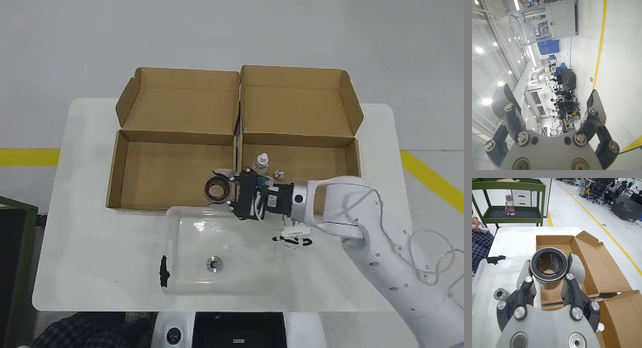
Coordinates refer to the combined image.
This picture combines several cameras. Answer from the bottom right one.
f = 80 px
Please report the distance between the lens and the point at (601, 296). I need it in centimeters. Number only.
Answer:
28.0
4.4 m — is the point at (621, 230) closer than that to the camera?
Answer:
yes
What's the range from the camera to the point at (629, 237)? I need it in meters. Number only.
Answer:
2.152
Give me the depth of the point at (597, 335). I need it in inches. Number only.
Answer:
10.5
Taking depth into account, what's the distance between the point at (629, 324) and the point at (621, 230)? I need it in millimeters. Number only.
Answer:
2915
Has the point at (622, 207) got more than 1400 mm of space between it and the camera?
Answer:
yes
